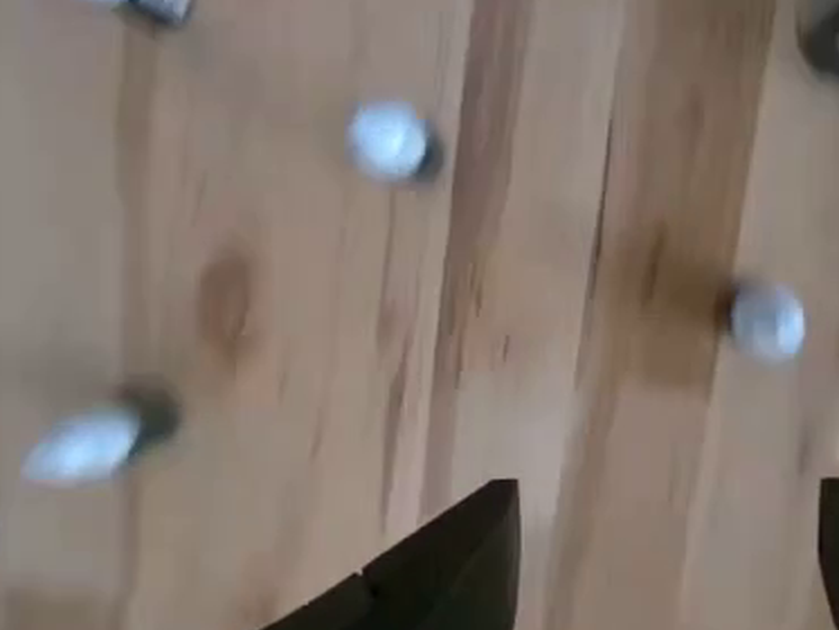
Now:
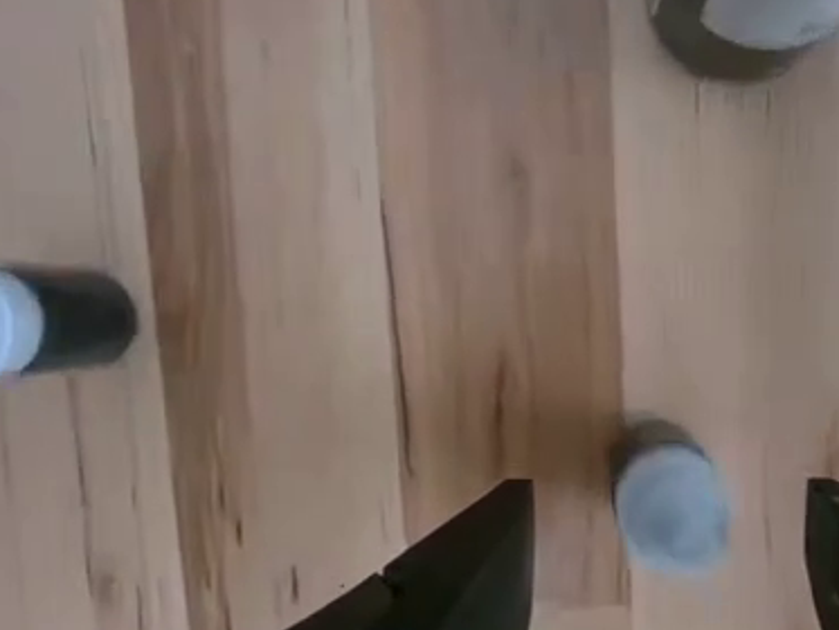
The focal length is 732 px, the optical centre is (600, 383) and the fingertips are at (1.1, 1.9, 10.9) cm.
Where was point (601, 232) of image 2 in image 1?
[740, 159]
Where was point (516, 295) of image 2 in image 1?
[680, 192]
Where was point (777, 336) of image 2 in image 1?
[834, 242]
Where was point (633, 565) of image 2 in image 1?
[719, 367]
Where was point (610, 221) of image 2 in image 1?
[747, 153]
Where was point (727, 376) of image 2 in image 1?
[800, 262]
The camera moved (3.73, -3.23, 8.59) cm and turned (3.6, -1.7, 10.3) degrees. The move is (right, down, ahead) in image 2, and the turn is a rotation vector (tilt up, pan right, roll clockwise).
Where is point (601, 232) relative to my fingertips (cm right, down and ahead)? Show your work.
Same point in image 1: (740, 159)
Lens distortion: small
With the camera's turn undone = (740, 159) rotated by (-3.6, 1.7, -10.3) degrees = (722, 184)
Shift in x = 722 - 601 = 121 px
Pixels from centre = 722 - 600 = 122 px
Depth = (focal length * move right - pixels from centre * move ahead) / shift = (732 * 3.73 - 122 * 8.59) / 121 = (2730.36 - 1047.98) / 121 = 1682.38 / 121 = 13.9 cm
Right of the camera = (x - centre x) * depth / focal length = (601 - 600) * 13.9 / 732 = 0.0 cm
Down from the camera = (y - centre y) * depth / focal length = (232 - 383) * 13.9 / 732 = -2.9 cm
Offset = (right, down, depth) - fingertips = (0.0, -2.9, 13.9) - (1.1, 1.9, 10.9) = (-1.1, -4.8, 3.0) cm
Is that point where the fingertips would close? no
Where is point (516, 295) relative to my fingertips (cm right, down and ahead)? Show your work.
Same point in image 1: (680, 192)
Lens distortion: small
With the camera's turn undone = (680, 192) rotated by (-3.6, 1.7, -10.3) degrees = (670, 227)
Shift in x = 670 - 516 = 154 px
Pixels from centre = 670 - 600 = 70 px
Depth = (focal length * move right - pixels from centre * move ahead) / shift = (732 * 3.73 - 70 * 8.59) / 154 = (2730.36 - 601.3) / 154 = 2129.06 / 154 = 13.8 cm
Right of the camera = (x - centre x) * depth / focal length = (516 - 600) * 13.8 / 732 = -1.6 cm
Down from the camera = (y - centre y) * depth / focal length = (295 - 383) * 13.8 / 732 = -1.7 cm
Offset = (right, down, depth) - fingertips = (-1.6, -1.7, 13.8) - (1.1, 1.9, 10.9) = (-2.7, -3.6, 2.9) cm
Is that point where the fingertips would close? no
